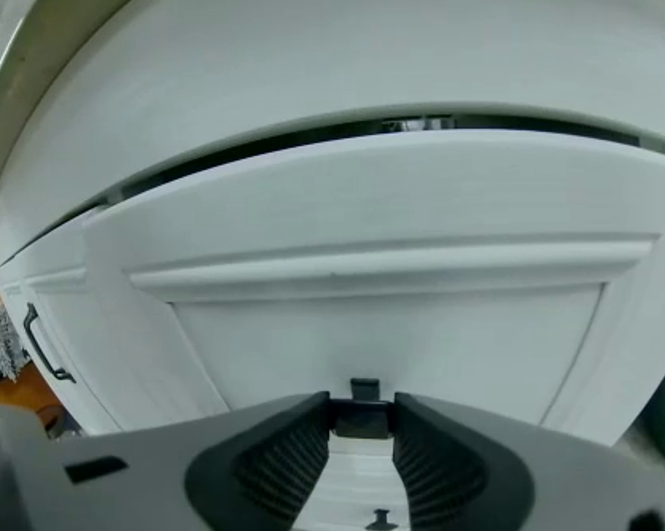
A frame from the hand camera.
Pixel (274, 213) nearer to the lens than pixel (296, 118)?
no
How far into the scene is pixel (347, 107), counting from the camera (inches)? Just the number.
2.4
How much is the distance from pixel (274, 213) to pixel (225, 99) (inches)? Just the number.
1.7
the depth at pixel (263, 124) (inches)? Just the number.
2.7
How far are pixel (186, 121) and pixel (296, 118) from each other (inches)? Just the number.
1.6
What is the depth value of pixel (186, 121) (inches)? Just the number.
2.8
